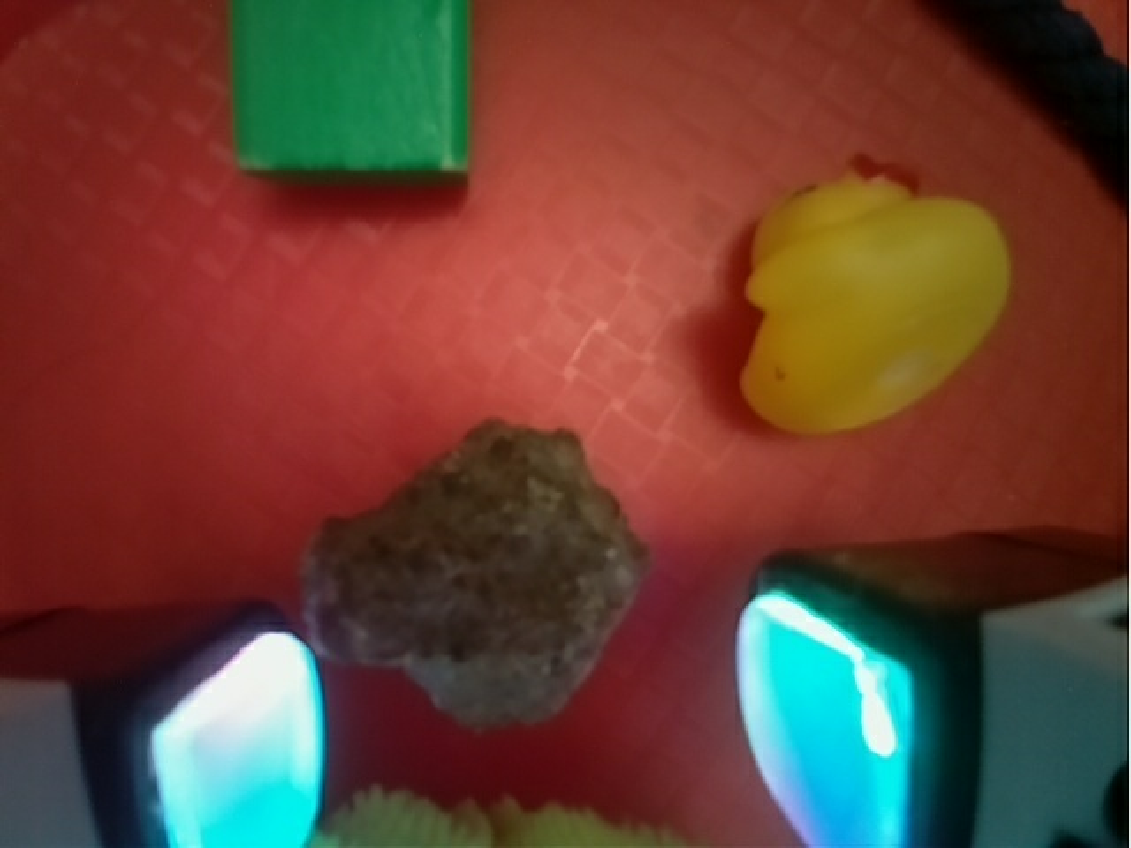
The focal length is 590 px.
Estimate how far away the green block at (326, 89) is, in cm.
7.0
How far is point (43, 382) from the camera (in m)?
0.080
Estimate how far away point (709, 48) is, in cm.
8.1
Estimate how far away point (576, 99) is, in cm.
8.1
